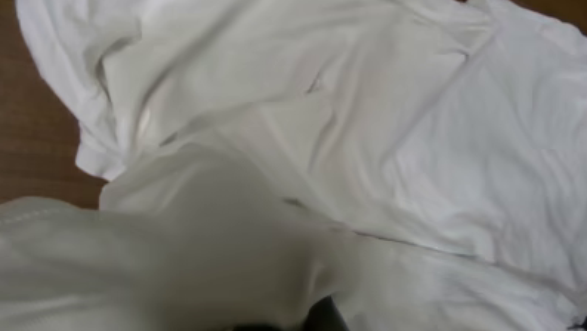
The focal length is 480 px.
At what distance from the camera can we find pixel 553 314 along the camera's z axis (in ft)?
1.451

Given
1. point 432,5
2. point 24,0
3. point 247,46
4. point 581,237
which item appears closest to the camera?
point 24,0

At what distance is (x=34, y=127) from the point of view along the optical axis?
0.276m

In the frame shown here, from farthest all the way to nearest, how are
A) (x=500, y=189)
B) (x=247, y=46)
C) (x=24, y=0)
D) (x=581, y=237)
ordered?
1. (x=581, y=237)
2. (x=500, y=189)
3. (x=247, y=46)
4. (x=24, y=0)

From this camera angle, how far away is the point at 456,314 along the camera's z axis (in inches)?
15.94

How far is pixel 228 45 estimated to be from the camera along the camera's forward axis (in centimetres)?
32.0

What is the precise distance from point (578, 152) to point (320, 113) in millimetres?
289

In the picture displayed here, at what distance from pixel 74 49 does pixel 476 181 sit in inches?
12.70

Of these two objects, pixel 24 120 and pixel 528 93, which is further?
pixel 528 93

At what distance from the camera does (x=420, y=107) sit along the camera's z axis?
0.385m

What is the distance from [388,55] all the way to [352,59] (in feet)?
0.108

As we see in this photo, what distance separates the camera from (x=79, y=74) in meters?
0.276

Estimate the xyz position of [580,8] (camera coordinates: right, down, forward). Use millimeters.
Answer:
(298, -163, 482)

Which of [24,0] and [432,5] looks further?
[432,5]

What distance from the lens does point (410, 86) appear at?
38.2cm

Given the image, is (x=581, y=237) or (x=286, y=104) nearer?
(x=286, y=104)

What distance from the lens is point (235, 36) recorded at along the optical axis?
1.055 ft

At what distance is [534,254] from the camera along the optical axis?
441mm

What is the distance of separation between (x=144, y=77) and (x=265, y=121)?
0.085m

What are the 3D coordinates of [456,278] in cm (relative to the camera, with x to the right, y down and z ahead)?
(13.3, 9.2, 39.7)

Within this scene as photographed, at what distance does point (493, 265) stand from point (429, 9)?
22.5 centimetres

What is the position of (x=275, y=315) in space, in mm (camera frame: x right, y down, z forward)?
(-3, 24, 80)

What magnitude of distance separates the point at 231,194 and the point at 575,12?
1.350ft
